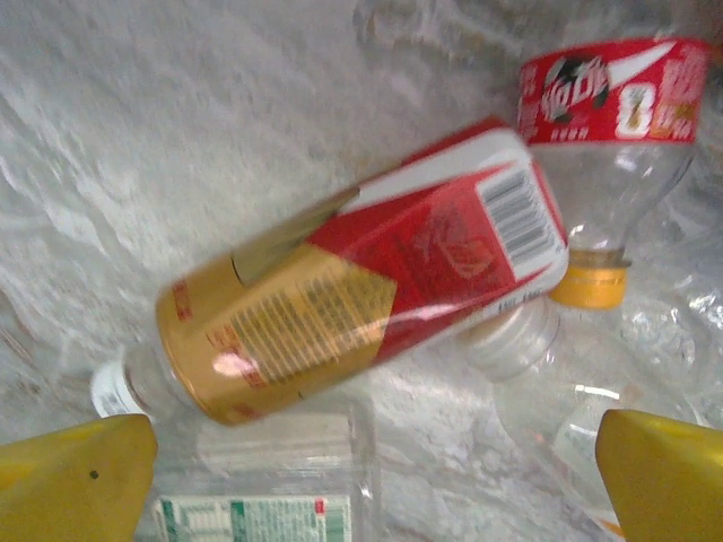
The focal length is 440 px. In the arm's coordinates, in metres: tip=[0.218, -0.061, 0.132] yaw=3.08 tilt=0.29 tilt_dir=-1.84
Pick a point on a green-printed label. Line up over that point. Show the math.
Green-printed label: at (186, 518)
Spot straight below the gripper: (363, 349)
Error right in the picture ≈ -0.066 m
Error up in the picture ≈ -0.068 m
Picture right, in the arm's axes = (cos(yaw), sin(yaw)) = (cos(3.08), sin(3.08)) = (-0.998, 0.062)
Picture up, in the arm's axes = (-sin(yaw), cos(yaw)) = (-0.062, -0.998)
Move = error right × picture right + error up × picture up = -0.066 × (-0.998, 0.062) + (-0.068) × (-0.062, -0.998) = (0.070, 0.064) m
New position = tip + move = (0.218, -0.061) + (0.070, 0.064) = (0.288, 0.003) m
Distance to move = √(0.070² + 0.064²) = 0.095 m
Lined up already (within 0.02 m)? 0.095 ≥ 0.02, so no
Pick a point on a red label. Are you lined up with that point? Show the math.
Red label: at (634, 89)
Spot straight below the gripper: (363, 349)
Error right in the picture ≈ 0.087 m
Error up in the picture ≈ 0.083 m
Picture right, in the arm's axes = (cos(yaw), sin(yaw)) = (cos(3.08), sin(3.08)) = (-0.998, 0.062)
Picture up, in the arm's axes = (-sin(yaw), cos(yaw)) = (-0.062, -0.998)
Move = error right × picture right + error up × picture up = 0.087 × (-0.998, 0.062) + 0.083 × (-0.062, -0.998) = (-0.092, -0.077) m
New position = tip + move = (0.218, -0.061) + (-0.092, -0.077) = (0.126, -0.138) m
Distance to move = √((-0.092)² + (-0.077)²) = 0.120 m
Lined up (within 0.02 m)? 0.120 ≥ 0.02, so no
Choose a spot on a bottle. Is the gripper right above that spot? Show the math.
Bottle: at (558, 372)
Spot straight below the gripper: (363, 349)
Error right in the picture ≈ 0.079 m
Error up in the picture ≈ -0.020 m
Picture right, in the arm's axes = (cos(yaw), sin(yaw)) = (cos(3.08), sin(3.08)) = (-0.998, 0.062)
Picture up, in the arm's axes = (-sin(yaw), cos(yaw)) = (-0.062, -0.998)
Move = error right × picture right + error up × picture up = 0.079 × (-0.998, 0.062) + (-0.020) × (-0.062, -0.998) = (-0.078, 0.025) m
New position = tip + move = (0.218, -0.061) + (-0.078, 0.025) = (0.140, -0.036) m
Distance to move = √((-0.078)² + 0.025²) = 0.082 m
Lined up (within 0.02 m)? 0.082 ≥ 0.02, so no
